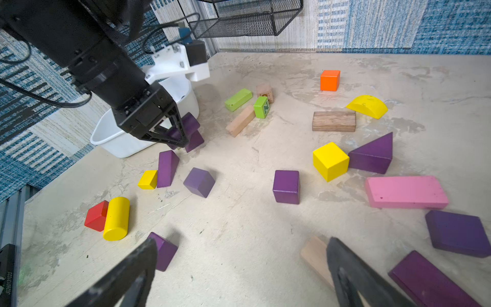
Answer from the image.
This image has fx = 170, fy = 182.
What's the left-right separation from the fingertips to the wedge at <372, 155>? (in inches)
right 5.8 in

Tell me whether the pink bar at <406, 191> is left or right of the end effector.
right

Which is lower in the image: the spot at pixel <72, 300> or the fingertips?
the spot at pixel <72, 300>

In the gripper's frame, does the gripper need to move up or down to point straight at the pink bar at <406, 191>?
down

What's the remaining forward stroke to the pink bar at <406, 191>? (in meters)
around 0.082 m

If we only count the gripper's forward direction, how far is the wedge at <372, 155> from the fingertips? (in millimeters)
around 115 mm

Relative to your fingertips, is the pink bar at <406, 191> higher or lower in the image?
higher

